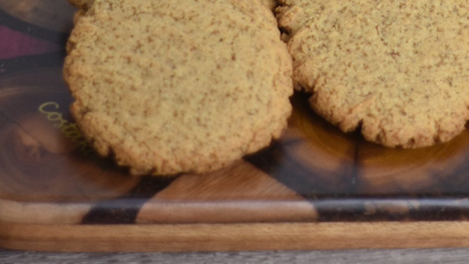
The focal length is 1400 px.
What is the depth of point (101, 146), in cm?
40.9
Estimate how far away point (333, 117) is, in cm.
42.1
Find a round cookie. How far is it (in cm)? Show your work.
Location: (179, 73)
Edges: (64, 67), (289, 80)
Size in pixels = sqrt((289 - 64)^2 + (80 - 67)^2) = 225 px
Actual size: about 6.7 cm
Distance from the camera = focal length * actual size / size in pixels = 1400 * 6.7 / 225 = 41.7 cm
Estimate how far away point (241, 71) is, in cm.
41.8
